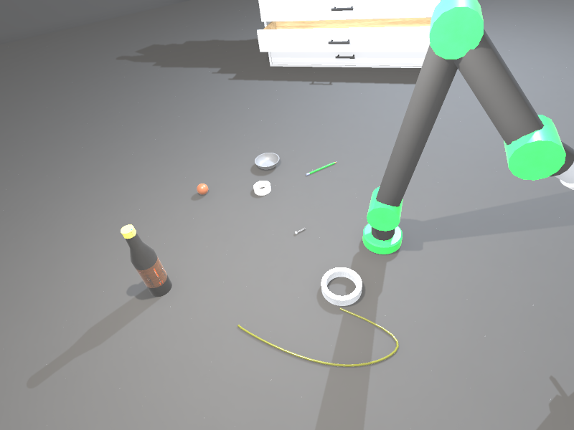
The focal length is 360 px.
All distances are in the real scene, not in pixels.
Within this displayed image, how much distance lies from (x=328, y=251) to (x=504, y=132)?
0.53 meters

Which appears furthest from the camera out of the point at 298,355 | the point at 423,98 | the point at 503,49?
the point at 503,49

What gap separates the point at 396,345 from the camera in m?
0.81

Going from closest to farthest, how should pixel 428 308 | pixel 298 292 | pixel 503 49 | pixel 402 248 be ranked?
pixel 428 308, pixel 298 292, pixel 402 248, pixel 503 49

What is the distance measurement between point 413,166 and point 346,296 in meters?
0.35

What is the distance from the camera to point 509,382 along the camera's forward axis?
2.386ft

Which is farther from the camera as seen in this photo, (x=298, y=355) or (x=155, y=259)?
(x=155, y=259)

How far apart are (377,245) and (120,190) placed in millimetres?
960

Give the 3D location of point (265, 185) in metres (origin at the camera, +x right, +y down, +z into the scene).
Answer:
(-0.077, -0.104, 1.269)

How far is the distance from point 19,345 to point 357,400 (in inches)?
33.15

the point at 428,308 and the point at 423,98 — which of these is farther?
the point at 428,308

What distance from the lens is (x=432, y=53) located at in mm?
648

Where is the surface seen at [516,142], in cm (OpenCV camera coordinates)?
(39.8, -12.6, 62.8)

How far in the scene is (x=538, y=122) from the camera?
616 millimetres

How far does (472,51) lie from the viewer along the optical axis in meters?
0.60

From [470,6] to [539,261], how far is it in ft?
2.21

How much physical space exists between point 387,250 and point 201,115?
1.17m

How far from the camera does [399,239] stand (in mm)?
987

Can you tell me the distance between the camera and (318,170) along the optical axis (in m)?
1.31

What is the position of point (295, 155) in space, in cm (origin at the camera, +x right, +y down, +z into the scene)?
(3.2, -23.2, 140.4)

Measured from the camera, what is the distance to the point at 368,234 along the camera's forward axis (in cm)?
101.2

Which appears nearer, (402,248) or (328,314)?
(328,314)

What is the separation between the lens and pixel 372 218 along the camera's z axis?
930mm
